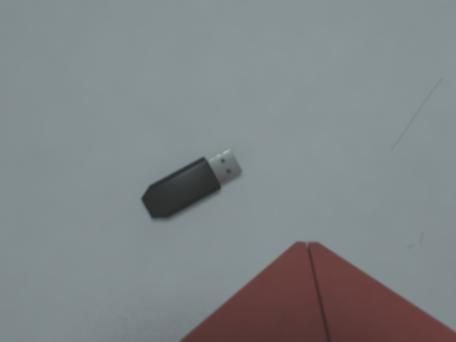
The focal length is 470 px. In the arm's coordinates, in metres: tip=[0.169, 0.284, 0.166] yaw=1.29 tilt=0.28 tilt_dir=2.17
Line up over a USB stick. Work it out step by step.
USB stick: at (189, 184)
Where the gripper would land: (266, 211)
Gap right in the picture: about -0.036 m
Gap up in the picture: about 0.014 m
Picture right, in the arm's axes = (cos(yaw), sin(yaw)) = (cos(1.29), sin(1.29)) = (0.277, 0.961)
Picture up, in the arm's axes = (-sin(yaw), cos(yaw)) = (-0.961, 0.277)
Move = gap right * picture right + gap up * picture up = -0.036 * (0.277, 0.961) + 0.014 * (-0.961, 0.277) = (-0.023, -0.031) m
New position = tip + move = (0.169, 0.284) + (-0.023, -0.031) = (0.146, 0.253) m
Length of the move = sqrt((-0.023)^2 + (-0.031)^2) = 0.039 m
Lined up before moving (within 0.02 m)? 0.039 >= 0.02, so no
